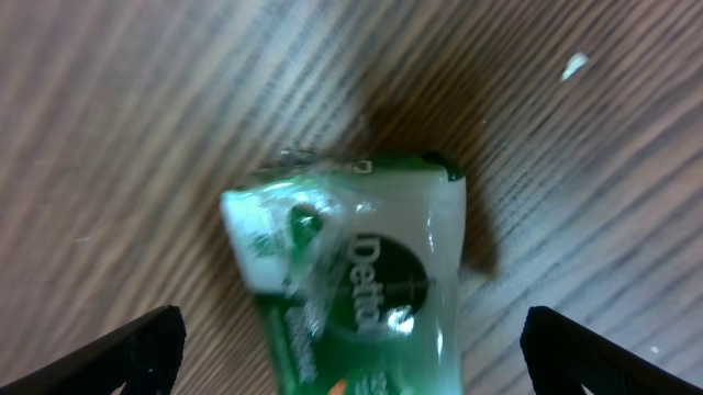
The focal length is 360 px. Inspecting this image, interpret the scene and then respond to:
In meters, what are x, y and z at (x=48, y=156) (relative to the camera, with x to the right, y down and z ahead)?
(-0.092, -0.012, 0.108)

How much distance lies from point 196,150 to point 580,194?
0.113m

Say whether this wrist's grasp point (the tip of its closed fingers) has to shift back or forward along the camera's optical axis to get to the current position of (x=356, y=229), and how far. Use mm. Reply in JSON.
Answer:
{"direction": "back", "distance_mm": 17}

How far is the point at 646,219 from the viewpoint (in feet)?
0.343

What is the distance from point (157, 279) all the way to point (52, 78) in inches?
2.68

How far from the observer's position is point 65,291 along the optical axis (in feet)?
0.412

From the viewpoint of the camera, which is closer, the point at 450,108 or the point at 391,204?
the point at 391,204

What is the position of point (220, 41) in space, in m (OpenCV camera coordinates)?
(-0.034, -0.041, 0.094)

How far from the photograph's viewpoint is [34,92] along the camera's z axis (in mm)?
102

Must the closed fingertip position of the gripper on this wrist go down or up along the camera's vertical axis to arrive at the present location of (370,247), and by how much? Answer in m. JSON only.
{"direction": "up", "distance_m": 0.024}

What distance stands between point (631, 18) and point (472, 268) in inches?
3.07

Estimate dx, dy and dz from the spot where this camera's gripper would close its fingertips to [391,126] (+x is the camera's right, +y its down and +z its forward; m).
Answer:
(0.012, -0.054, 0.005)

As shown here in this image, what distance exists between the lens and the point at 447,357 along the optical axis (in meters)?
0.089

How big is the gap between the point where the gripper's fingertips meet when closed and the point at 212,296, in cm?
5.4

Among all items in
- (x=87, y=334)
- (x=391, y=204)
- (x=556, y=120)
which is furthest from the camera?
(x=87, y=334)

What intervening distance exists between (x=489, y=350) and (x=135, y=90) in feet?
0.459

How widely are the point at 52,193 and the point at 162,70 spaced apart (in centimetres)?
5.7

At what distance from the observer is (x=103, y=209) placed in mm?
113

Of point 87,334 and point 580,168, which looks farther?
point 87,334

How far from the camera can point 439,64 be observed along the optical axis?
93 mm

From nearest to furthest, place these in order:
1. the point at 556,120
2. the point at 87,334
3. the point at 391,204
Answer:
the point at 391,204 < the point at 556,120 < the point at 87,334

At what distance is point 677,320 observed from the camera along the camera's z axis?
115 millimetres

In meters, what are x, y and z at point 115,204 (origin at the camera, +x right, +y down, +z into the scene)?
(-0.074, 0.003, 0.113)

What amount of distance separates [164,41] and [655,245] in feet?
0.505

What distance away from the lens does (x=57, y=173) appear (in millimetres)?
110

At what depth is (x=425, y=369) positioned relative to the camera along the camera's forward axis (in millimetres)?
89

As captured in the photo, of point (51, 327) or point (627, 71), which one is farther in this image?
point (51, 327)
